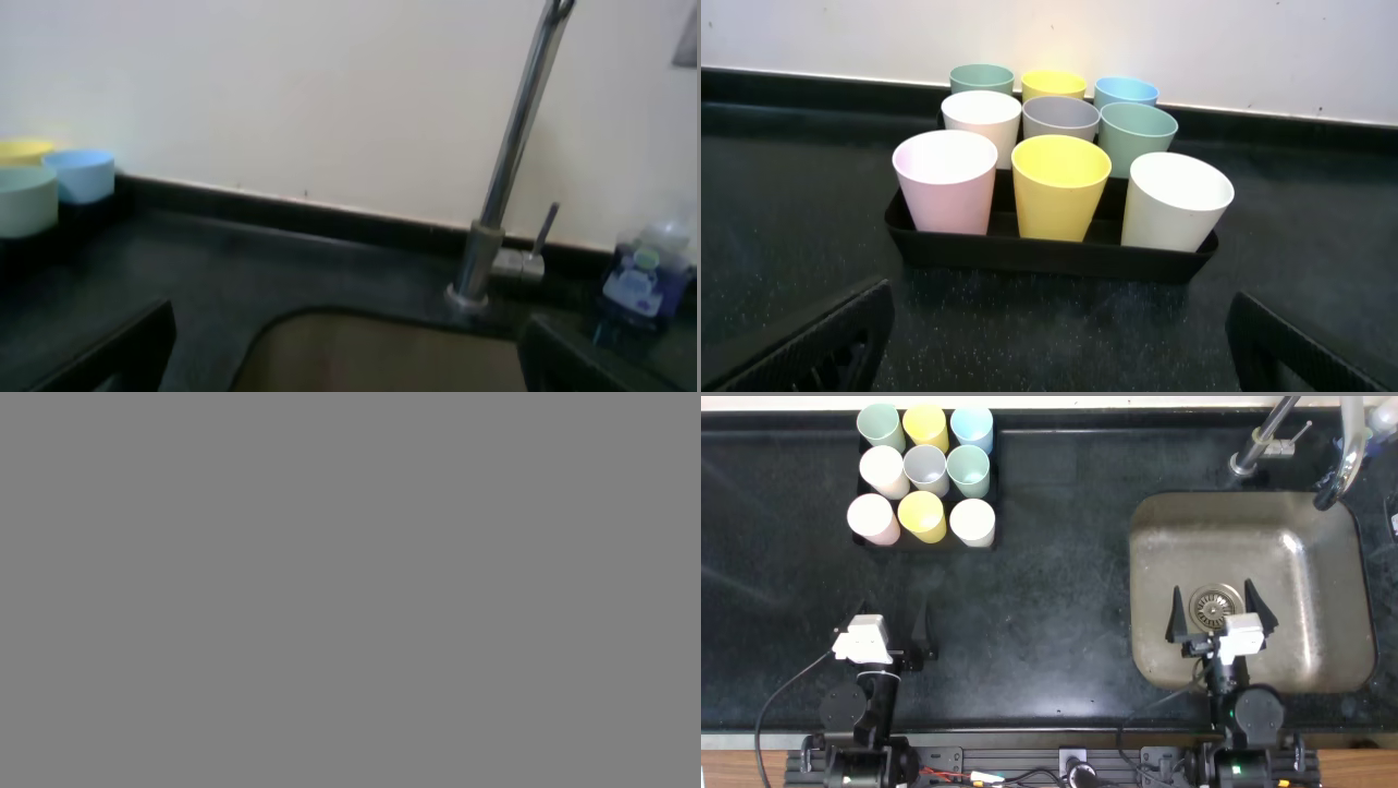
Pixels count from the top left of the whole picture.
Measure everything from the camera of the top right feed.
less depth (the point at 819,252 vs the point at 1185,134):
the point at 819,252
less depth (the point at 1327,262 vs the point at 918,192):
the point at 918,192
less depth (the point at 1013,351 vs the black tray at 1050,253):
the point at 1013,351
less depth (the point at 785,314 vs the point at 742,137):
the point at 785,314
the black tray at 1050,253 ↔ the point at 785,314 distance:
192 mm
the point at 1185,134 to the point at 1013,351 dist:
406 mm
